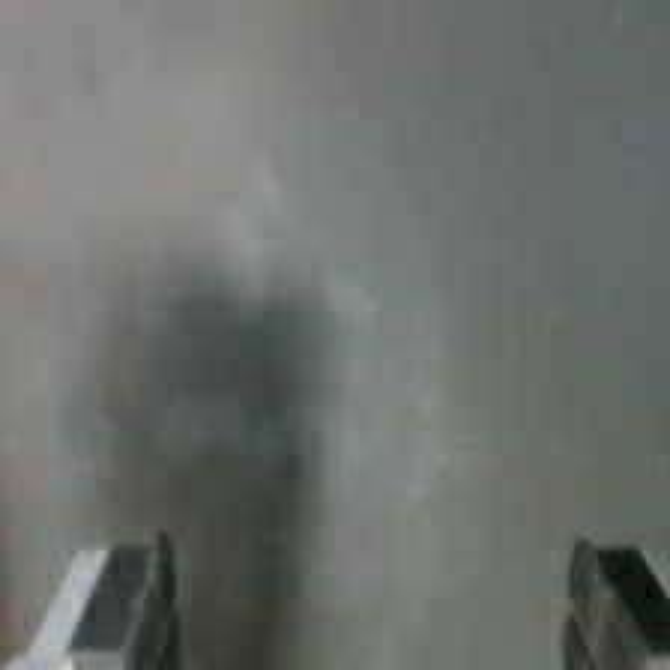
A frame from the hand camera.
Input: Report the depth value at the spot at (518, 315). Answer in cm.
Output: Maybe 14.6 cm.
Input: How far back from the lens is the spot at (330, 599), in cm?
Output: About 17.1 cm.
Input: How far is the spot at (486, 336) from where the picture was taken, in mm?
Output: Roughly 147 mm from the viewpoint.
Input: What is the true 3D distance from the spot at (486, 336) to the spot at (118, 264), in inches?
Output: Roughly 4.2 in in a straight line.
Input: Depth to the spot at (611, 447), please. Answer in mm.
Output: The spot at (611, 447) sits about 170 mm away.
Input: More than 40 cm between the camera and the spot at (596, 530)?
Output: no
